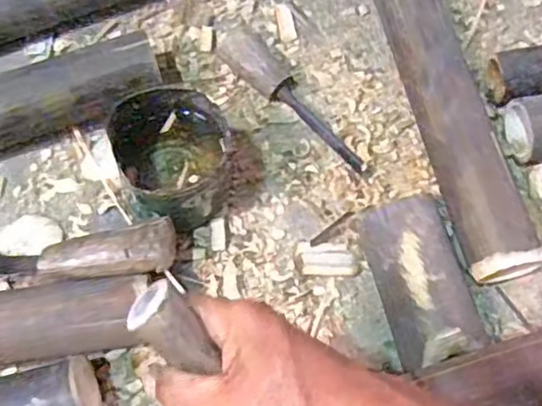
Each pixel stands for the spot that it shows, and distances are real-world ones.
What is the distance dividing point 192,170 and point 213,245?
0.085 m

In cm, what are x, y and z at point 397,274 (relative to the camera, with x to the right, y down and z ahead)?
(11.1, 6.3, 56.2)

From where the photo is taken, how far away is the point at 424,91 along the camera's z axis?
59.6 cm

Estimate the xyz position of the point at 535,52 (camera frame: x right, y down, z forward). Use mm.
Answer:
(260, -148, 626)

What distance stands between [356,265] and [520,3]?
1.180 ft

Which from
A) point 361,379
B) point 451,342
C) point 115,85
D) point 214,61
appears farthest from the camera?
point 214,61

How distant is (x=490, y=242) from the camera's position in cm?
55.5

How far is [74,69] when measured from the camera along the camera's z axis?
1.867 feet

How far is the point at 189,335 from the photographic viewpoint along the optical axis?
35.5 cm

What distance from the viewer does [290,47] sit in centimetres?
68.6

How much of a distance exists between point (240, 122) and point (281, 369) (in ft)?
1.182

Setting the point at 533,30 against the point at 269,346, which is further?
the point at 533,30

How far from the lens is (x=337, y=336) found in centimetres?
59.0

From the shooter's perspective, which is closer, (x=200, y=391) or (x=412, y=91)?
(x=200, y=391)

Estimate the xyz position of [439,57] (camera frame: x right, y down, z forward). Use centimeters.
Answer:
(15.8, -13.7, 59.7)

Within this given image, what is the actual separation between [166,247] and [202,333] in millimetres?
190

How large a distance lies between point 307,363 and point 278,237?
0.923 ft

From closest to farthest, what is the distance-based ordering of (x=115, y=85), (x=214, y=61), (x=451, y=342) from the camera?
1. (x=451, y=342)
2. (x=115, y=85)
3. (x=214, y=61)

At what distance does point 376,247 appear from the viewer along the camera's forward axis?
1.893 ft

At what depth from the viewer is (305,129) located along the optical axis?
650 mm

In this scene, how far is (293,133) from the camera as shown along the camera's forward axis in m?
0.650

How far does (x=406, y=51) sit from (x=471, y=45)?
0.402 feet
